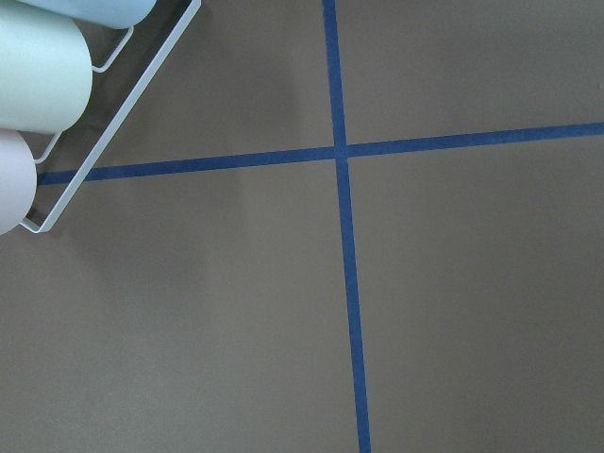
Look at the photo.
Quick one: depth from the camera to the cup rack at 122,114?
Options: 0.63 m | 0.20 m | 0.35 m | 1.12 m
0.35 m
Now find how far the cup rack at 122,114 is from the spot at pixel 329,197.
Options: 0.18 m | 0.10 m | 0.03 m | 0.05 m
0.18 m
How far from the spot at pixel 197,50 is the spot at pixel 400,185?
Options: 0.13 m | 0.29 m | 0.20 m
0.20 m
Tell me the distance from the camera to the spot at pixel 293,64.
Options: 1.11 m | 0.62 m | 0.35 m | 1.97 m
0.35 m
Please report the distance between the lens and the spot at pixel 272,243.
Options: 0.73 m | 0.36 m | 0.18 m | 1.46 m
0.36 m
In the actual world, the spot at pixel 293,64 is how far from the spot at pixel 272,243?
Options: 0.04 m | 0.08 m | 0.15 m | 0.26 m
0.15 m
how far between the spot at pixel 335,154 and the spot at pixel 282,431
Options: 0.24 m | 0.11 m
0.24 m
